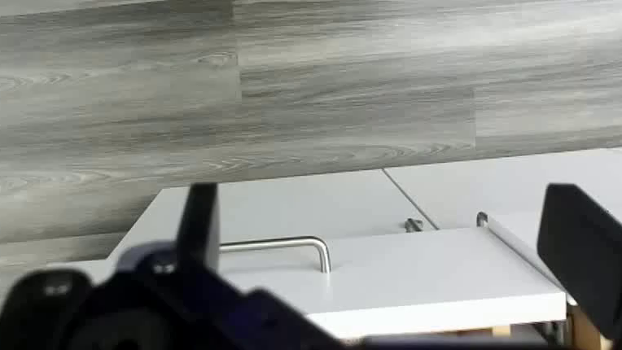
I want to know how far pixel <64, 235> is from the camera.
approximately 114.0 cm
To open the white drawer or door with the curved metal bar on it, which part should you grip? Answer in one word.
Handle
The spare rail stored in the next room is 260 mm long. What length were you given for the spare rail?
260 mm
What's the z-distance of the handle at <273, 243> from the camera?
approximately 51.9 cm
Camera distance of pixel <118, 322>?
approximately 11.1 cm
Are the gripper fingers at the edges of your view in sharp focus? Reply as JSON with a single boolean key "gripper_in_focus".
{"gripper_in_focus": false}
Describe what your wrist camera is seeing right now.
I see white cabinet or drawer fronts with metal bar handles, set against a grey wood-grain floor. Dark, blurry parts of my gripper fill the lower left and the right edge of the view.
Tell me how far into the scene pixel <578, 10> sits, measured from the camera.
approximately 113.1 cm
